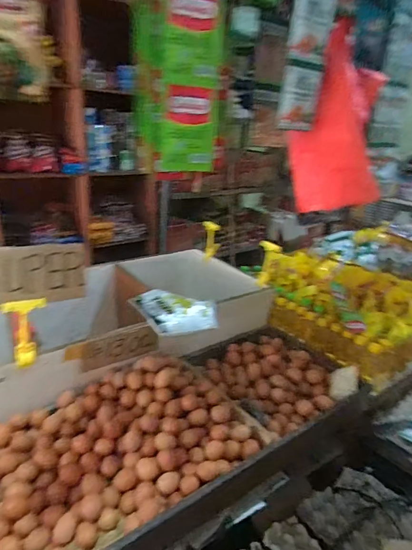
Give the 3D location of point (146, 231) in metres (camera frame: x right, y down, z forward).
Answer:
(-0.354, -0.258, 2.220)

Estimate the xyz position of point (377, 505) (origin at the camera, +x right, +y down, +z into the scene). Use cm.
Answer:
(49.1, 65.9, 107.2)

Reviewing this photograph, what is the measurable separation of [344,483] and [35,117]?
1.928 metres

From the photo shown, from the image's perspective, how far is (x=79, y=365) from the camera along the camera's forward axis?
944 millimetres

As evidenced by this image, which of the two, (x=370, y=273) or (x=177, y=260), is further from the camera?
(x=177, y=260)

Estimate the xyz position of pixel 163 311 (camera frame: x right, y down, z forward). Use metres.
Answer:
(-0.123, 0.107, 1.090)

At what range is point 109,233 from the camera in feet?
7.077

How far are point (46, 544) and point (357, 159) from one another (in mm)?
870

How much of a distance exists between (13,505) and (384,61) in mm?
1059

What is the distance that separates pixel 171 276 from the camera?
1.557 m

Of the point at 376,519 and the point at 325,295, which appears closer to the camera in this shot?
the point at 376,519

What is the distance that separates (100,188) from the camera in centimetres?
200.3

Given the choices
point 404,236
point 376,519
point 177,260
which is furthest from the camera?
point 404,236

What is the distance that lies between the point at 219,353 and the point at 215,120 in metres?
0.933

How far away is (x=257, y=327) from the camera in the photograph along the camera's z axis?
1324mm

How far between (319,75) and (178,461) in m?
0.785

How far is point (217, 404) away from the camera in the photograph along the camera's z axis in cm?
95.7

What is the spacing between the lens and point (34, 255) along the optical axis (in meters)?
0.803

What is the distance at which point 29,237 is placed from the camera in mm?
1934

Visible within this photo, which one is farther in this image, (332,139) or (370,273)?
(370,273)

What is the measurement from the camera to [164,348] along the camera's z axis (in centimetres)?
119.1

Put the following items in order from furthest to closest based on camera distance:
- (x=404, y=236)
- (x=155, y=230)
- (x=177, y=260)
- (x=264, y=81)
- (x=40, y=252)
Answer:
(x=155, y=230) > (x=404, y=236) > (x=177, y=260) > (x=40, y=252) > (x=264, y=81)

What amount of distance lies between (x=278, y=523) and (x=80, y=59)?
191.7 centimetres
